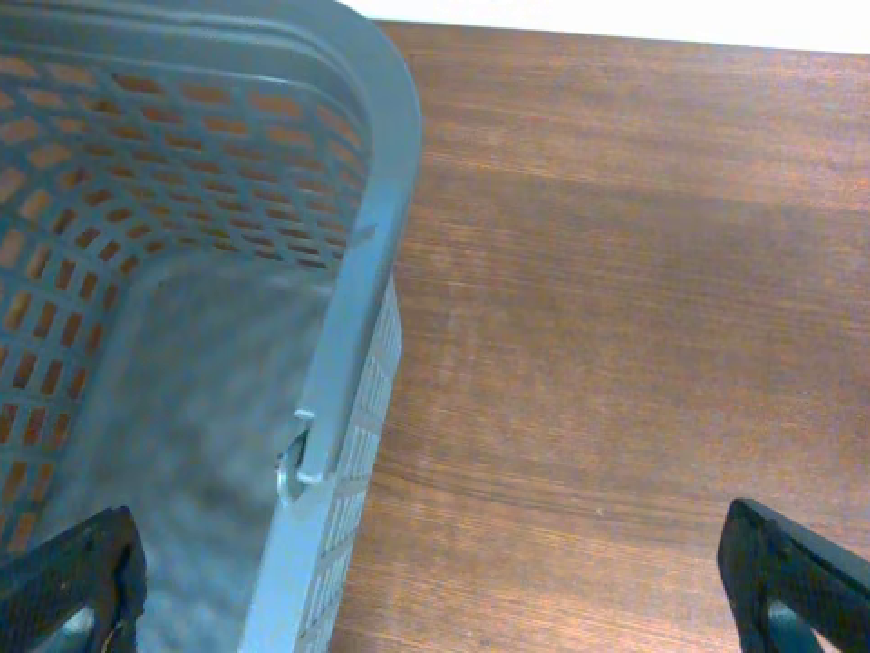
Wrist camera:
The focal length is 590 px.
[request] What is the Euclidean distance from the gripper fingertips to the basket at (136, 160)?
[A] 33.8 cm [B] 57.2 cm [C] 20.0 cm
[reply] A
